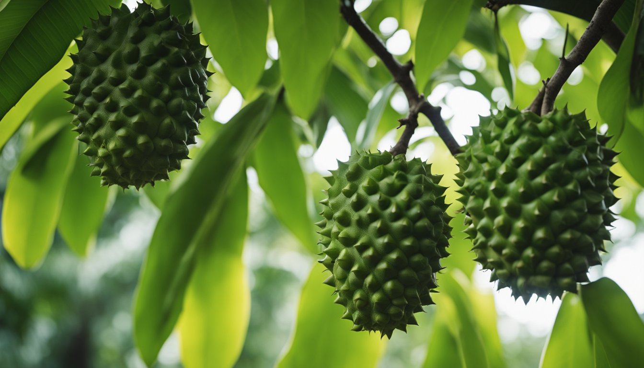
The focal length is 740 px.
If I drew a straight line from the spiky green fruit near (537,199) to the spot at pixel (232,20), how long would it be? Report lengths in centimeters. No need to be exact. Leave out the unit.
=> 41
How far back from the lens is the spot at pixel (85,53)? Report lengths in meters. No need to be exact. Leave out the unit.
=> 0.77
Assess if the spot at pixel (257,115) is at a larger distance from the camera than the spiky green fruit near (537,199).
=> yes
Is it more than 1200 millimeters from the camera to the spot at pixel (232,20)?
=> no
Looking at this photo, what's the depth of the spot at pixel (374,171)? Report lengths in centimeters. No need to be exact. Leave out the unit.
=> 77
